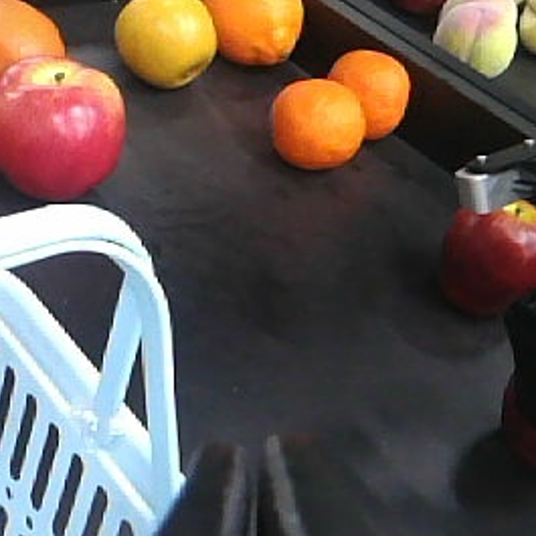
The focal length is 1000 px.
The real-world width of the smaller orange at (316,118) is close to 7.3 cm.
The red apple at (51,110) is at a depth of 63.5 cm.
